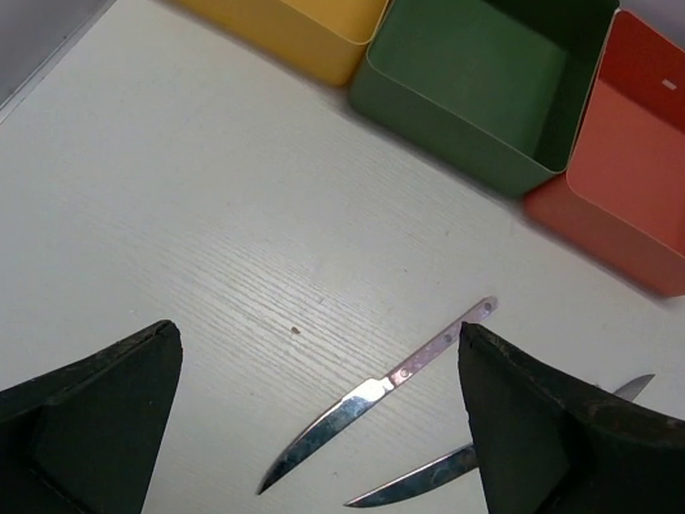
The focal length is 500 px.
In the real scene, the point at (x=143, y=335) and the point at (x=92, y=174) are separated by 27.4 centimetres, point to point.
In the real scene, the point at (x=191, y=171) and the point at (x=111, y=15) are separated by 14.2 centimetres, point to point.
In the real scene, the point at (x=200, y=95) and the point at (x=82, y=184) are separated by 11.3 centimetres, point to point.
